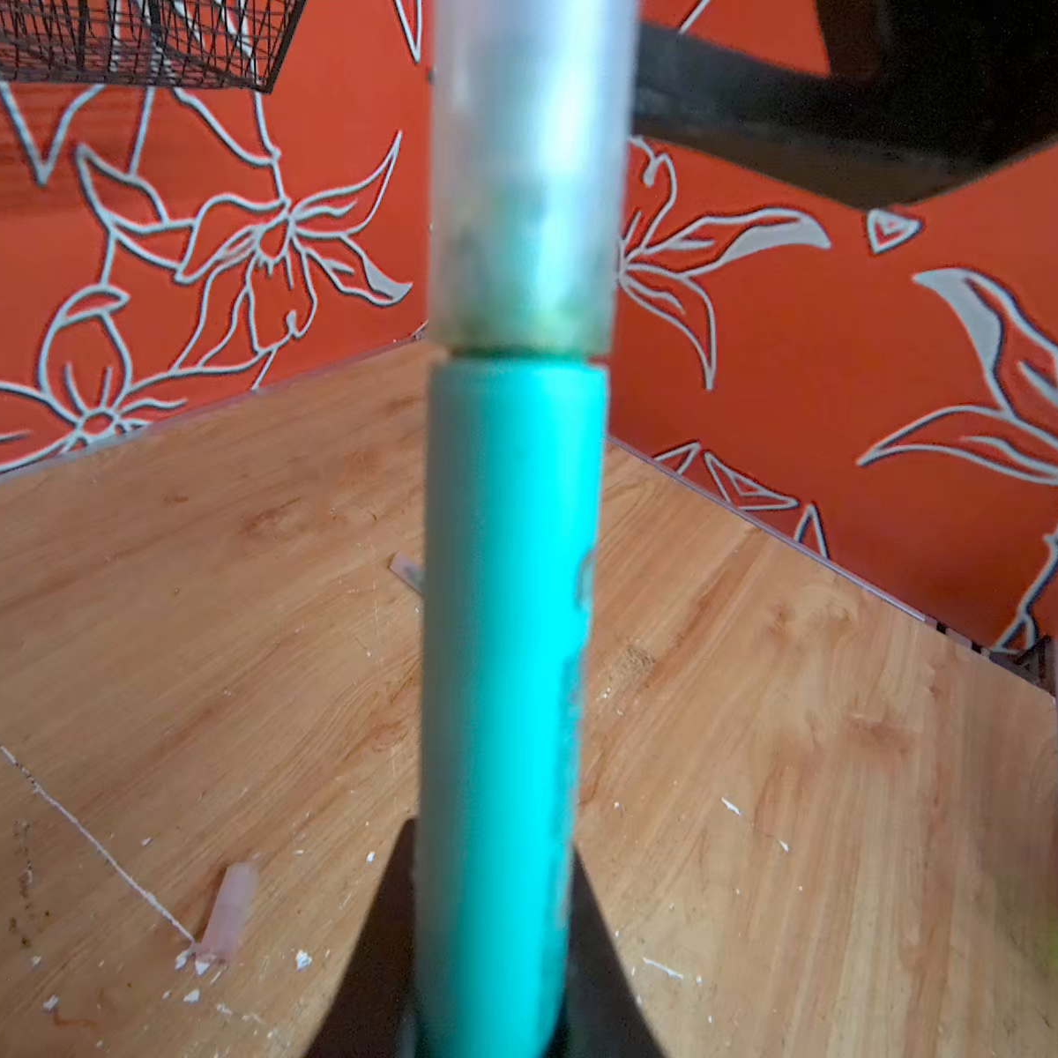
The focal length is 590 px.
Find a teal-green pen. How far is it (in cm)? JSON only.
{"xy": [536, 60], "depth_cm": 3.9}
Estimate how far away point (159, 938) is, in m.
0.27
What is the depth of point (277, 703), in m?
0.36
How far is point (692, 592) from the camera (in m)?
0.50
